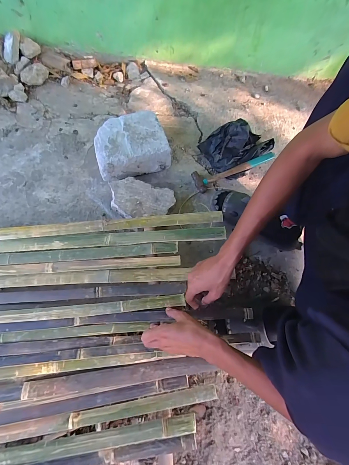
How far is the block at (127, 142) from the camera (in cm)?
78.8
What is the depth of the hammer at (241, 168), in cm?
81.3
